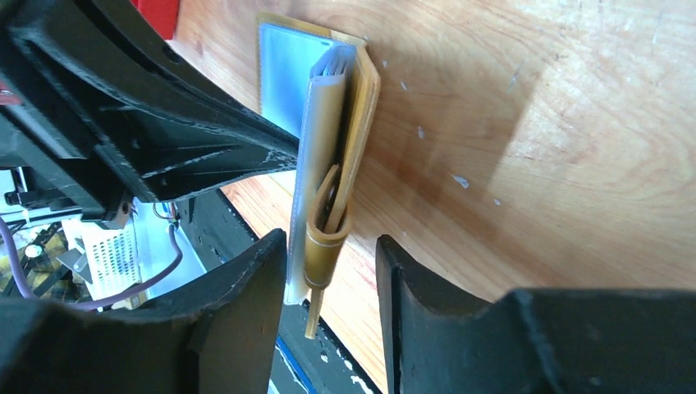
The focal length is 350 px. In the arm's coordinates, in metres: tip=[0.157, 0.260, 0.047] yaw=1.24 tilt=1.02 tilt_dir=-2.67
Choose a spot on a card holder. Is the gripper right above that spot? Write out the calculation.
Card holder: at (298, 81)
Where the gripper would land: (385, 220)
Offset right in the picture ≈ -0.063 m
Offset up in the picture ≈ 0.067 m
Picture right, in the arm's axes = (cos(yaw), sin(yaw)) = (cos(1.24), sin(1.24)) = (0.325, 0.946)
Picture up, in the arm's axes = (-sin(yaw), cos(yaw)) = (-0.946, 0.325)
Move = offset right × picture right + offset up × picture up = -0.063 × (0.325, 0.946) + 0.067 × (-0.946, 0.325) = (-0.084, -0.038) m
Goal = tip + move = (0.157, 0.260) + (-0.084, -0.038) = (0.073, 0.222) m
Distance to move = √((-0.084)² + (-0.038)²) = 0.092 m
Lined up (within 0.02 m)? 0.092 ≥ 0.02, so no
